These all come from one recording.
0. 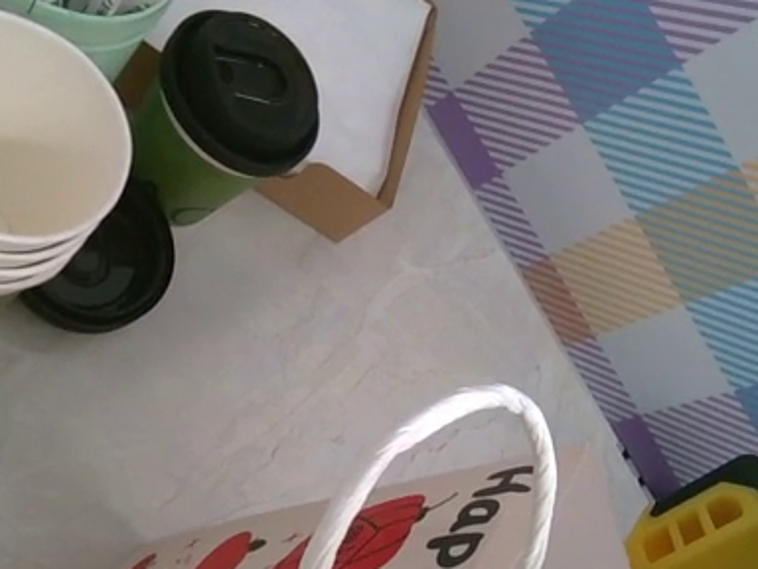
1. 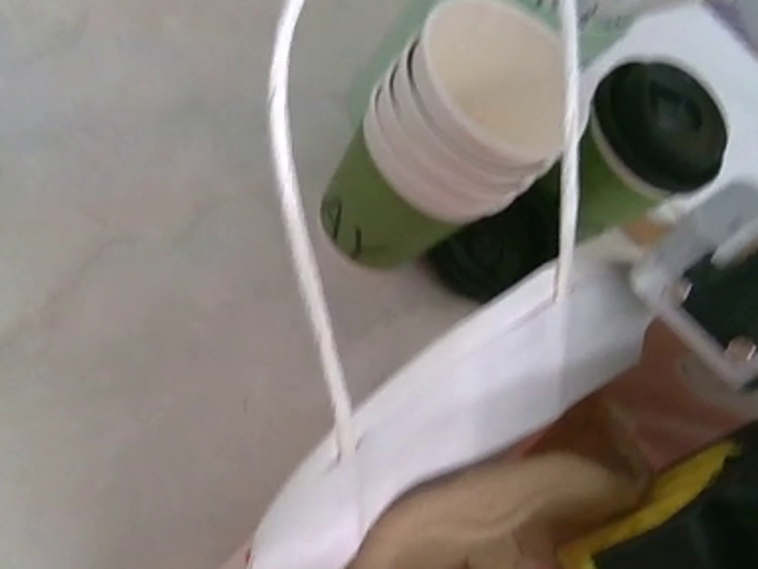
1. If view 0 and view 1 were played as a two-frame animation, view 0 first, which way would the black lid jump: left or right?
right
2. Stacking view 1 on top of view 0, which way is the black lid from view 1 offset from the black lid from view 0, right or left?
right
